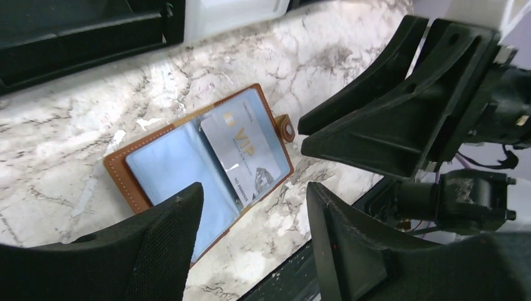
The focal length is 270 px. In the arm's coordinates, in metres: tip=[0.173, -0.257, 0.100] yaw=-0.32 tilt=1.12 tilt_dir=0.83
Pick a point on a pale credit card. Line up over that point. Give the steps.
Pale credit card: at (231, 128)
Spot straight below the gripper: (181, 184)
Gap right in the picture: about 0.038 m
Gap up in the picture: about 0.048 m
Picture right, in the arm's axes = (cos(yaw), sin(yaw)) = (cos(-0.32), sin(-0.32)) = (0.949, -0.315)
Picture up, in the arm's axes = (-sin(yaw), cos(yaw)) = (0.315, 0.949)
Move = gap right * picture right + gap up * picture up = 0.038 * (0.949, -0.315) + 0.048 * (0.315, 0.949) = (0.051, 0.034) m
Target = tip + move = (0.173, -0.257) + (0.051, 0.034) = (0.224, -0.223) m
Distance to move = sqrt(0.051^2 + 0.034^2) = 0.061 m
Already lined up (within 0.02 m)? 0.061 >= 0.02, so no
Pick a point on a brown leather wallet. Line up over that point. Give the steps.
Brown leather wallet: at (115, 164)
Spot straight below the gripper: (181, 184)
Gap right in the picture: about -0.052 m
Gap up in the picture: about 0.013 m
Picture right, in the arm's axes = (cos(yaw), sin(yaw)) = (cos(-0.32), sin(-0.32)) = (0.949, -0.315)
Picture up, in the arm's axes = (-sin(yaw), cos(yaw)) = (0.315, 0.949)
Move = gap right * picture right + gap up * picture up = -0.052 * (0.949, -0.315) + 0.013 * (0.315, 0.949) = (-0.045, 0.029) m
Target = tip + move = (0.173, -0.257) + (-0.045, 0.029) = (0.128, -0.228) m
Distance to move = sqrt((-0.045)^2 + 0.029^2) = 0.054 m
Already lined up (within 0.02 m)? 0.054 >= 0.02, so no
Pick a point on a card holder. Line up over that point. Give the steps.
Card holder: at (170, 160)
Spot straight below the gripper: (181, 184)
Gap right in the picture: about -0.013 m
Gap up in the picture: about 0.019 m
Picture right, in the arm's axes = (cos(yaw), sin(yaw)) = (cos(-0.32), sin(-0.32)) = (0.949, -0.315)
Picture up, in the arm's axes = (-sin(yaw), cos(yaw)) = (0.315, 0.949)
Move = gap right * picture right + gap up * picture up = -0.013 * (0.949, -0.315) + 0.019 * (0.315, 0.949) = (-0.006, 0.022) m
Target = tip + move = (0.173, -0.257) + (-0.006, 0.022) = (0.167, -0.235) m
Distance to move = sqrt((-0.006)^2 + 0.022^2) = 0.023 m
Already lined up (within 0.02 m)? 0.023 >= 0.02, so no
